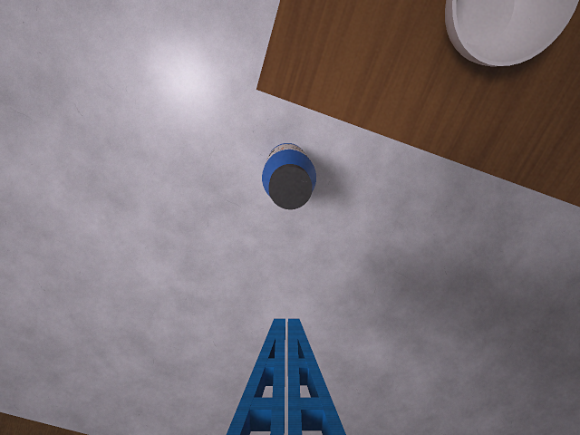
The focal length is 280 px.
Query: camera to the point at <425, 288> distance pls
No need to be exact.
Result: approx. 35 centimetres
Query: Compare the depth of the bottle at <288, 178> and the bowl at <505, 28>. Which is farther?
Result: the bowl
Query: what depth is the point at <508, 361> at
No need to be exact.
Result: approx. 40 centimetres
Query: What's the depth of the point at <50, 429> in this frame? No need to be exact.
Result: approx. 140 centimetres
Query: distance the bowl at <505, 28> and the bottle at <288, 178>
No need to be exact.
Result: approx. 26 centimetres
